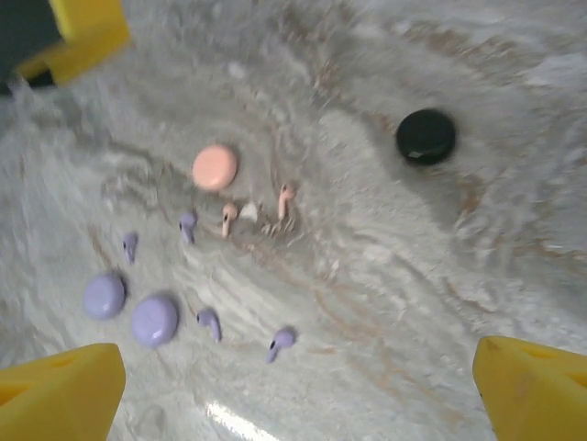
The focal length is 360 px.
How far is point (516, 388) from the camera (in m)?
0.077
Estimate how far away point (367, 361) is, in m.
0.279
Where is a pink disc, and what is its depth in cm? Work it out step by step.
Pixel: (215, 164)
Opposite edges: (214, 144), (214, 190)
Span in the image = 190 - 144 = 46 px
Real span: about 4.9 cm
Distance = focal length * real span / span in the image = 360 * 4.9 / 46 = 38.3 cm
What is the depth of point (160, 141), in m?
0.436
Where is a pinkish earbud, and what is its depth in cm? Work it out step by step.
Pixel: (288, 192)
Opposite edges: (282, 219), (289, 183)
Span in the image = sqrt((289 - 282)^2 + (219 - 183)^2) = 37 px
Real span: about 3.5 cm
Distance = focal length * real span / span in the image = 360 * 3.5 / 37 = 34.1 cm
